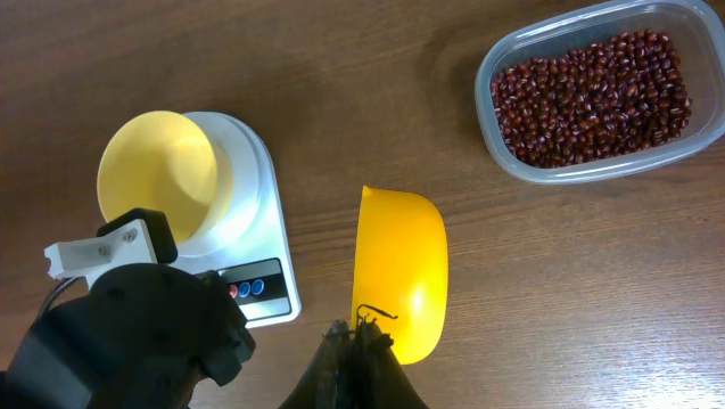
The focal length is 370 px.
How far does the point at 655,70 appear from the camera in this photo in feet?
0.925

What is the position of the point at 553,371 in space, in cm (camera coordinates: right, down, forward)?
(16.4, 14.4, 31.6)

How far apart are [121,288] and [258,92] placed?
11.29 inches

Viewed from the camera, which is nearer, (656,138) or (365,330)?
(365,330)

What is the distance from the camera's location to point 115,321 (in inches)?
5.41

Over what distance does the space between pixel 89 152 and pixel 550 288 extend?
517 mm

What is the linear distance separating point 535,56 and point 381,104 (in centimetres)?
14.0

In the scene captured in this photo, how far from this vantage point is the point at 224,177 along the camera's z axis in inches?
12.53

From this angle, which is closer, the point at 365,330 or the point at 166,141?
the point at 365,330

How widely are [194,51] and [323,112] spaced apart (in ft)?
0.573

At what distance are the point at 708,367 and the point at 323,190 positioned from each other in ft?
1.158

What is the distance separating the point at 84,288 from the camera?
418 mm

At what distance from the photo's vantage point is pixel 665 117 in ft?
0.909

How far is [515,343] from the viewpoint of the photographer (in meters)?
0.324

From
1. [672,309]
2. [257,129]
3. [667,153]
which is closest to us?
[667,153]

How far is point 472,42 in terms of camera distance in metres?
0.354

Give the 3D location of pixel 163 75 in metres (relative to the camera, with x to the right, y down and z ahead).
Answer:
(-0.229, -0.148, 0.419)

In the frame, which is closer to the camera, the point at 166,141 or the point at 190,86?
the point at 166,141

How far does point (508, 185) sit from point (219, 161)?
0.255 m

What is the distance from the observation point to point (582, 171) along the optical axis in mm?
256

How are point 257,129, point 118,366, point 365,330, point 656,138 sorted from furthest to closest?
point 257,129 > point 656,138 > point 118,366 > point 365,330

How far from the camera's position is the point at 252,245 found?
35.4 centimetres

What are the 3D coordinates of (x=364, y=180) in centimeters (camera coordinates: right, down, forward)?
(0.2, -2.3, 36.3)
